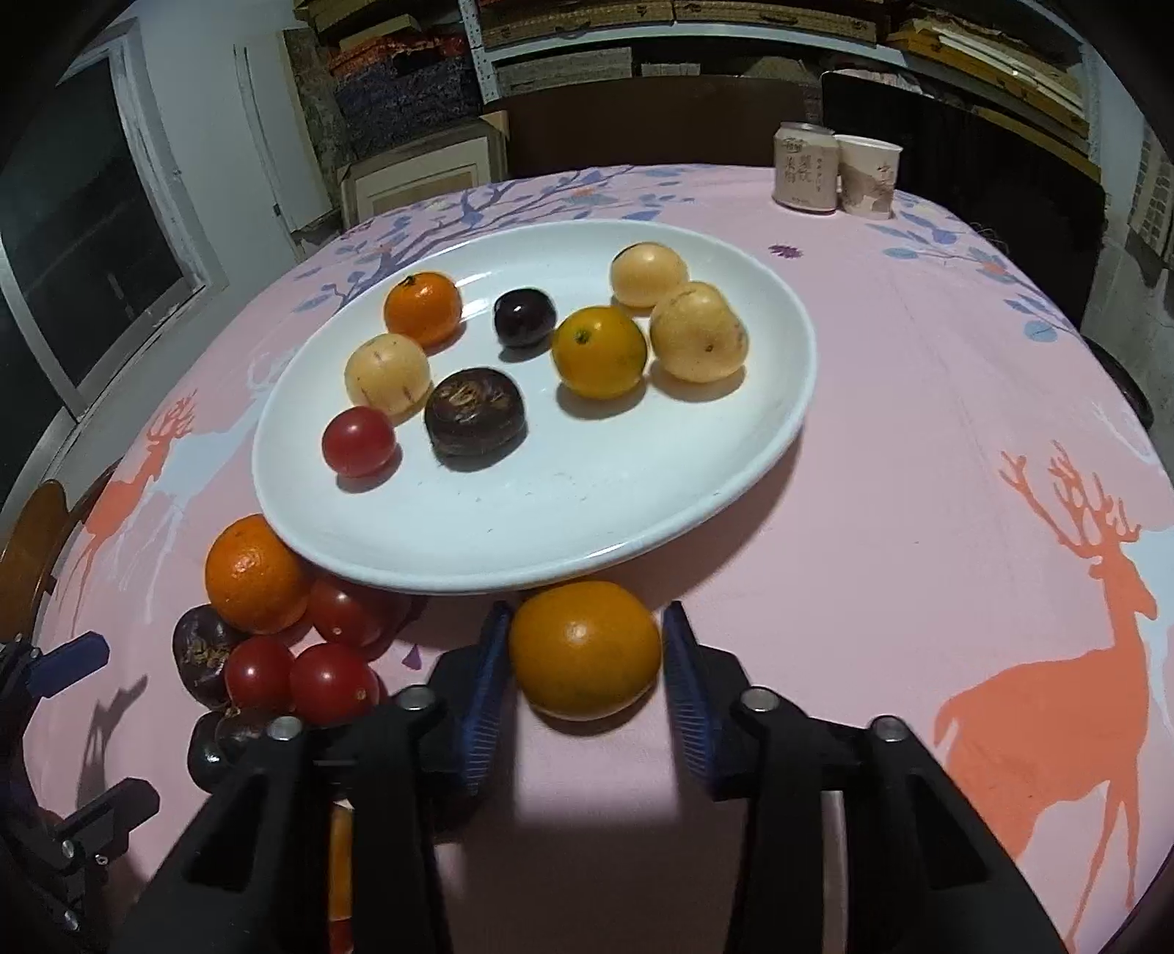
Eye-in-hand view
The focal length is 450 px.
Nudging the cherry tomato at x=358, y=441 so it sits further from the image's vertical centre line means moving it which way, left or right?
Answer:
Left
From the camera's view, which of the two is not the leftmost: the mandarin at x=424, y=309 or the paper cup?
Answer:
The paper cup
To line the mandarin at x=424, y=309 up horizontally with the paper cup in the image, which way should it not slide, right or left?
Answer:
Left
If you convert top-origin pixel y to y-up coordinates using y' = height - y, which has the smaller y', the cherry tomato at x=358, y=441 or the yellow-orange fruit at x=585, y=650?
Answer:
The yellow-orange fruit
